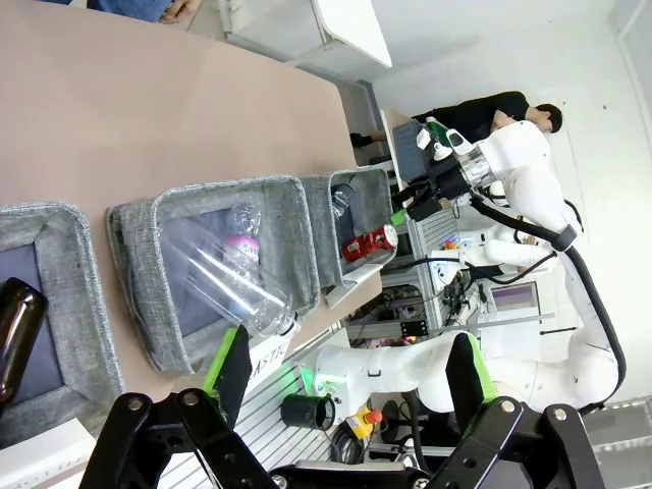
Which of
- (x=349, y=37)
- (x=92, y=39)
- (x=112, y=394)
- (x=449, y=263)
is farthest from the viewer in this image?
(x=449, y=263)

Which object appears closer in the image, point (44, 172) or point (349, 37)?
point (44, 172)

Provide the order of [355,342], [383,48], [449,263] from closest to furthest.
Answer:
[383,48], [449,263], [355,342]

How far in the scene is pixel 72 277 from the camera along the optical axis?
32.9 cm

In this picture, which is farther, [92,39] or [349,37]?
[349,37]

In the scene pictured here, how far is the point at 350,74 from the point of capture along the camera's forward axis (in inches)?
123.58

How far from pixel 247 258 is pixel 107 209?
248 mm

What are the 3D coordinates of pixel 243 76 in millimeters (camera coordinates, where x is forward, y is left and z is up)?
(661, 162, 340)

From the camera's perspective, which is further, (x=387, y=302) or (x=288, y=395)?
(x=387, y=302)

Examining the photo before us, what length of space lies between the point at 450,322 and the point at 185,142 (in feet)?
6.211

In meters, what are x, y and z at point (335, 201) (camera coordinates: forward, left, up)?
(0.862, -0.022, 0.114)

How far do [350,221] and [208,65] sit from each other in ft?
1.626

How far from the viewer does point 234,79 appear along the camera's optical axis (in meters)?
0.639

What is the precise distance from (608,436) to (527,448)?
11.941 feet

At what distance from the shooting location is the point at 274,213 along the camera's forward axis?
61.3 cm

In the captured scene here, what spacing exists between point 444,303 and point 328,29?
155.3 centimetres

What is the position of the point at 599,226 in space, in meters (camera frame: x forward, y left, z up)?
(2.485, -2.277, 0.193)

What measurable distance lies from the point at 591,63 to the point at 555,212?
280.7cm

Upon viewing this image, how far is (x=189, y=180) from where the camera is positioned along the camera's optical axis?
1.738 ft

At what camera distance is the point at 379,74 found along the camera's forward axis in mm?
3239

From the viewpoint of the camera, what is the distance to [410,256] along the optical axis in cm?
192.6

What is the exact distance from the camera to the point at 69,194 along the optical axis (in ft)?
1.202

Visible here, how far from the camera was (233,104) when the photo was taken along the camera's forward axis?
0.628m
